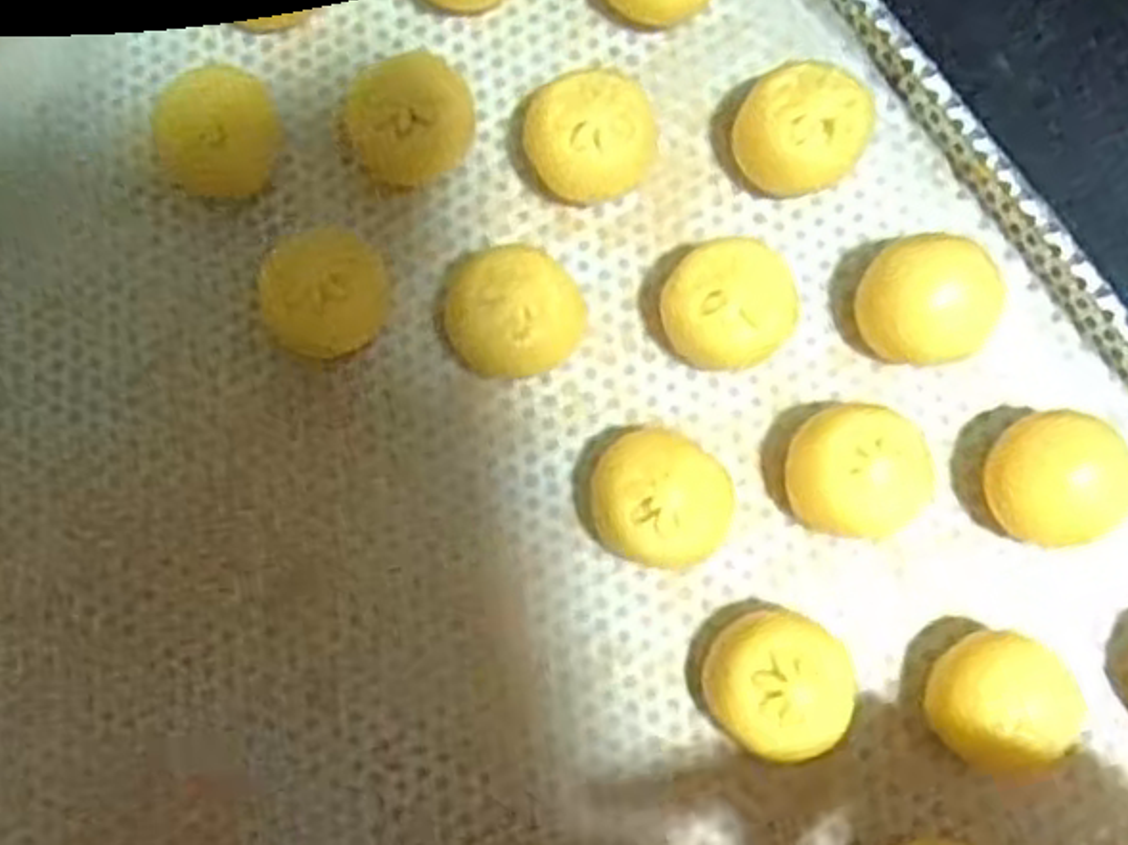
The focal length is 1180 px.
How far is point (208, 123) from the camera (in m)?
0.26
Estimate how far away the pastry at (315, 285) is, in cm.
25.9
